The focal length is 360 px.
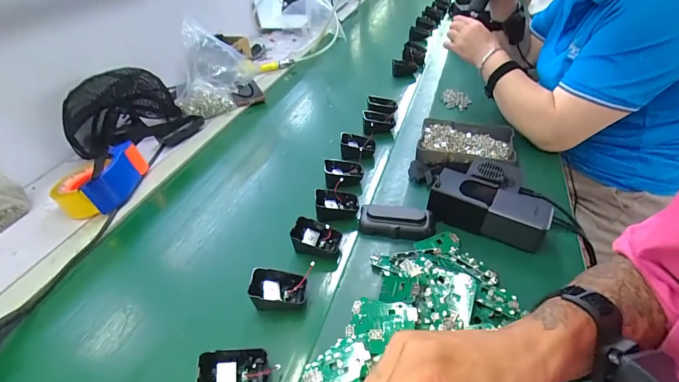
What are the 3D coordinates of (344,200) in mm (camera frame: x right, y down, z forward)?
(8, 16, 574)

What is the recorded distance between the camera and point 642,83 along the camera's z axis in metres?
0.568

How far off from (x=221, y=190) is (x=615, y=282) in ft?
1.892

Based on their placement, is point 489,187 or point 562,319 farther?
point 489,187

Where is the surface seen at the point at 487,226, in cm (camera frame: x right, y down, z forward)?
(20.6, 4.9, 50.2)

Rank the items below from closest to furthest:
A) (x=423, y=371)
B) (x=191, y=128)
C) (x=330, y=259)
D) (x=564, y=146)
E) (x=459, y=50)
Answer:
(x=423, y=371) → (x=330, y=259) → (x=564, y=146) → (x=459, y=50) → (x=191, y=128)

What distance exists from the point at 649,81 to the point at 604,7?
0.158m

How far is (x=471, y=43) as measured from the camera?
72.8 cm

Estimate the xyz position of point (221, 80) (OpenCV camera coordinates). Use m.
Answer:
(-0.284, -0.265, 0.869)

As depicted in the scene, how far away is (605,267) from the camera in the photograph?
0.327m

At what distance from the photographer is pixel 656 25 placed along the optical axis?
1.800 feet

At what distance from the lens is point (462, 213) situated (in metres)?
0.512

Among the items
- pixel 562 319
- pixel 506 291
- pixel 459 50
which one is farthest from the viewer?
pixel 459 50

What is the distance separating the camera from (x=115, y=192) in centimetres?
65.1

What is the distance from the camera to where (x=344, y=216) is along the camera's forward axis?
1.828 ft

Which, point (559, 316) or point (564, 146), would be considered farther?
point (564, 146)

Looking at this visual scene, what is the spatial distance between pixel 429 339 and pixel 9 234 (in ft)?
2.394

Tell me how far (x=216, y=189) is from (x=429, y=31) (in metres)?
0.991

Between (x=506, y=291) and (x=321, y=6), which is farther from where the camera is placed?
(x=321, y=6)

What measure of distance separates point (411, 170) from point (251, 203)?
0.928ft

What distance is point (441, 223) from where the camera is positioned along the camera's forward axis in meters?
0.539

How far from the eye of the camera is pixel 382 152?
762 millimetres

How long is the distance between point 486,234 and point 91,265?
1.939ft
